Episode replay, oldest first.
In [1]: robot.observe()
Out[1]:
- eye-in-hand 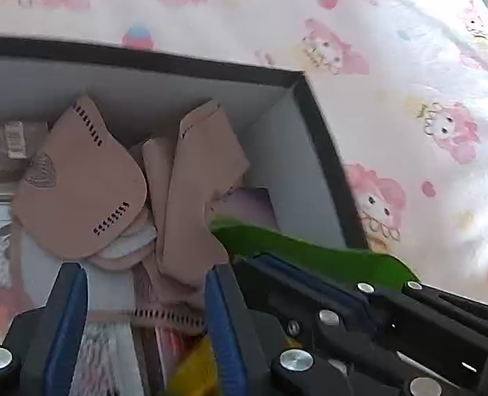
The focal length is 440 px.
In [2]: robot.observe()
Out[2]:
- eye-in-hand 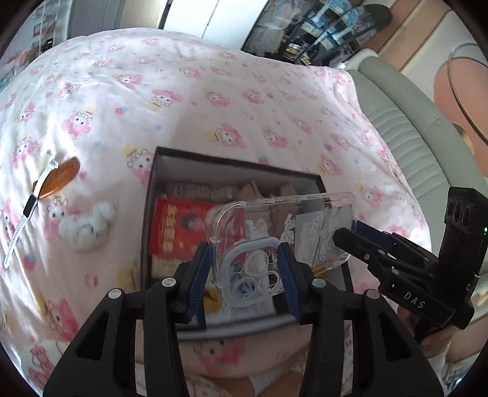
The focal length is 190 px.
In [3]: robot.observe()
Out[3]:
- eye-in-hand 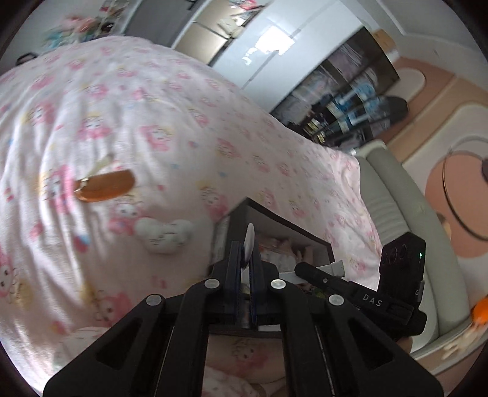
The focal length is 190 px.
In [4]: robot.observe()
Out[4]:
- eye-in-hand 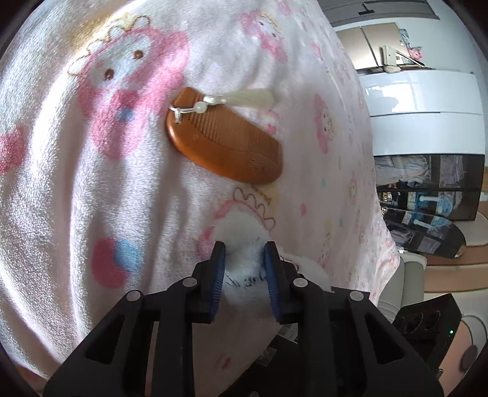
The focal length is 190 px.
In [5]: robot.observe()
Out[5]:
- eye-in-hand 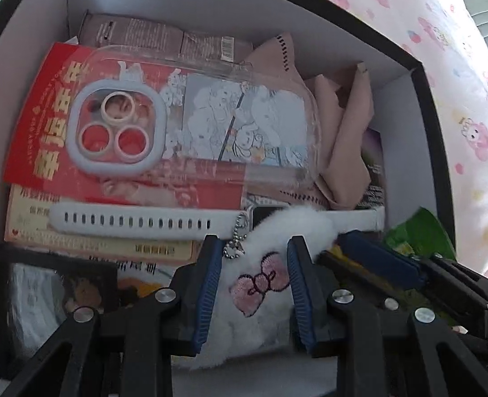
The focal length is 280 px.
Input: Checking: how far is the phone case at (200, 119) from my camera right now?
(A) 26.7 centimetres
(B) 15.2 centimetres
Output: B
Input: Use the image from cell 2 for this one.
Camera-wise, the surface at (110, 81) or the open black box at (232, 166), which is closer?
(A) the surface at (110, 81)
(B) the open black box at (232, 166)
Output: B
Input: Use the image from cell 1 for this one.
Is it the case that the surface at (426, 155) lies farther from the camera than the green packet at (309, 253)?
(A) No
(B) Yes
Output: B
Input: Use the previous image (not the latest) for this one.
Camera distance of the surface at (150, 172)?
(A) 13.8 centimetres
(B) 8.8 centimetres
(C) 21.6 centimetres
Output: B
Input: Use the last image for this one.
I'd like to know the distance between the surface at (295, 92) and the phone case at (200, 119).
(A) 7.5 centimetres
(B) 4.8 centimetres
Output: A
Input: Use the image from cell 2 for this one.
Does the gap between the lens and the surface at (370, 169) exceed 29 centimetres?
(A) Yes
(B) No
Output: A
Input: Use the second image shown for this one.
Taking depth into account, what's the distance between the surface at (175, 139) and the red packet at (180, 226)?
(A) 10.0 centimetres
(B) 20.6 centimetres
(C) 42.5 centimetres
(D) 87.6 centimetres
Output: B
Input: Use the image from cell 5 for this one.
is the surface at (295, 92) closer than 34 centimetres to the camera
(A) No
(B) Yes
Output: B
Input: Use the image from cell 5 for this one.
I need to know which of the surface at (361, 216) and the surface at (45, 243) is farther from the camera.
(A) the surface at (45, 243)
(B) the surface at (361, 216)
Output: B
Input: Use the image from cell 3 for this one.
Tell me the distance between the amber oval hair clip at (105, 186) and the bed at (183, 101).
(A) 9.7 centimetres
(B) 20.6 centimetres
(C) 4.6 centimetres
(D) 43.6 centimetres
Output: D
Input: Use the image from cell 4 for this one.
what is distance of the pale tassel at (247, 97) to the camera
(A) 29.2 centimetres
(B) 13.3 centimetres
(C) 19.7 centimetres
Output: B
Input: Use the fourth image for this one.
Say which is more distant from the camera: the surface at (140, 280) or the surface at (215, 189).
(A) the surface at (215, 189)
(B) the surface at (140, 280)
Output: A
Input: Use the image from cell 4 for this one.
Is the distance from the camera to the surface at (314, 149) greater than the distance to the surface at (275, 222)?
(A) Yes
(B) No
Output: A
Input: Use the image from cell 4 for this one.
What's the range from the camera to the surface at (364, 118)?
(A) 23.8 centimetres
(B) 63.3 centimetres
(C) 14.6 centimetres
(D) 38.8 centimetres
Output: B
